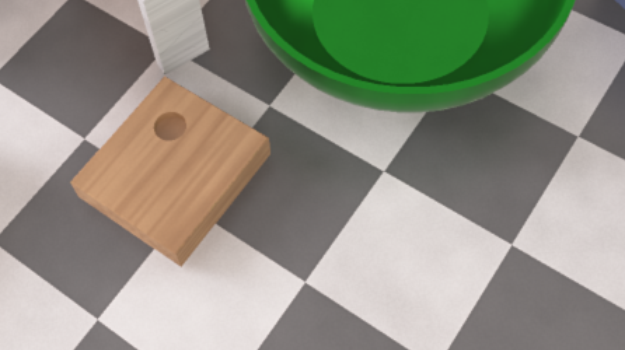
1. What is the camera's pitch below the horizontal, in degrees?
63 deg
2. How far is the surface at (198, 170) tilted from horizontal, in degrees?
0 deg
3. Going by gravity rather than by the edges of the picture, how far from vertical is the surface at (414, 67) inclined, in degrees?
90 deg
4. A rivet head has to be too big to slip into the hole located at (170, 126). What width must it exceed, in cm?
1.4 cm
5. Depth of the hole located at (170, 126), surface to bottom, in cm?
0.4 cm
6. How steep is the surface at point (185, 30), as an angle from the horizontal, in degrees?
90 deg
